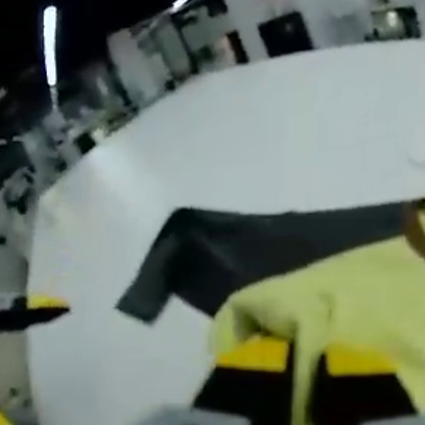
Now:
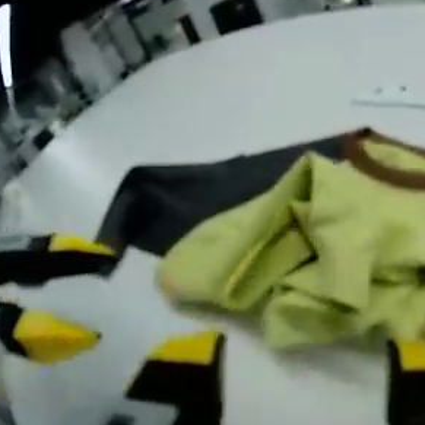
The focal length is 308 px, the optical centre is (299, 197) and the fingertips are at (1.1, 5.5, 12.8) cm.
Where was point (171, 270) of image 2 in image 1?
[219, 336]
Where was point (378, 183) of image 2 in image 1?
out of view
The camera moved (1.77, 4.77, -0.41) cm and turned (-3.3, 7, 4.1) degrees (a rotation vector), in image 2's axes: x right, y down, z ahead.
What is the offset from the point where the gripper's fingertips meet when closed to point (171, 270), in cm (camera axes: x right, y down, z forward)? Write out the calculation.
In image 1: (219, 336)
Lens distortion: too large to triangulate
Depth ≈ 23.4 cm
Right of the camera ≈ -10.6 cm
Down from the camera ≈ 6.0 cm
Offset = (right, down, depth) − fingertips = (-10.6, 6.0, 23.4) − (1.1, 5.5, 12.8) = (-11.7, 0.5, 10.6) cm
Between the fingers? no
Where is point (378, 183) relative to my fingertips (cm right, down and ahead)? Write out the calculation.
In image 1: out of view, so can't triangulate
Depth ≈ 24.9 cm
Right of the camera ≈ 6.6 cm
Down from the camera ≈ -1.2 cm
Offset = (right, down, depth) − fingertips = (6.6, -1.2, 24.9) − (1.1, 5.5, 12.8) = (5.5, -6.7, 12.1) cm
Between the fingers? no
